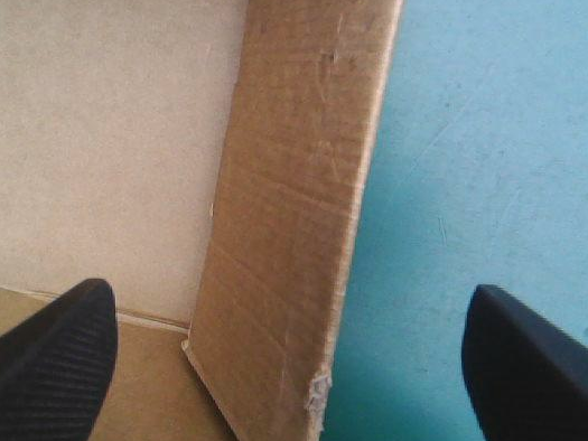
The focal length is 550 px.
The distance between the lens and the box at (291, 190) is 17.6 centimetres.
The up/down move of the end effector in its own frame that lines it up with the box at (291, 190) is 0.7 centimetres up.
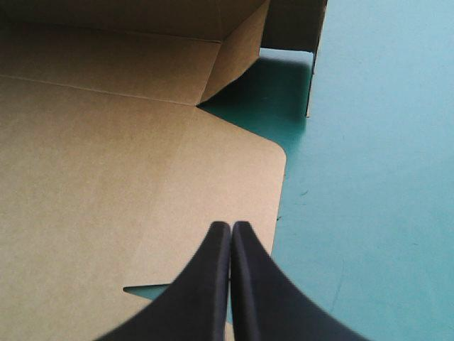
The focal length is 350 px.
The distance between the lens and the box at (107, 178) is 29.7 centimetres.
